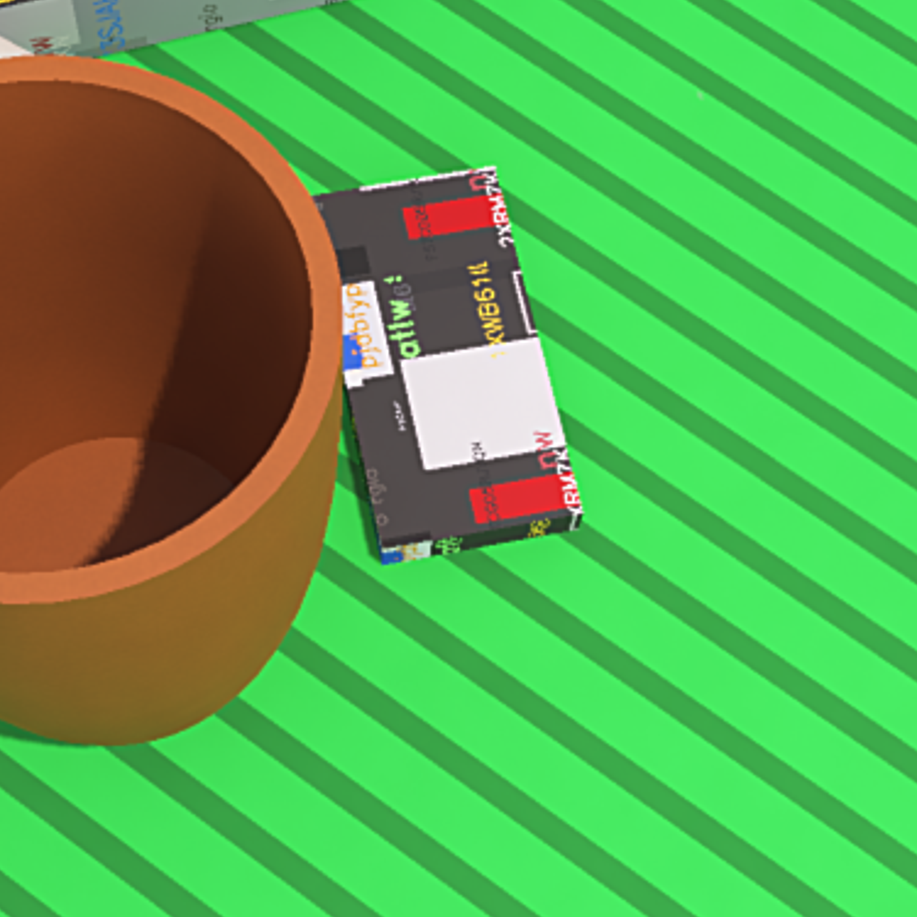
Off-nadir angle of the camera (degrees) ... 24
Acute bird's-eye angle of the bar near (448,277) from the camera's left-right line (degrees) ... 78
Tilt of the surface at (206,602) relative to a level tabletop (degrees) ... 89
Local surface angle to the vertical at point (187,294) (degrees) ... 4
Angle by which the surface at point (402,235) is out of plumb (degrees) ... 90
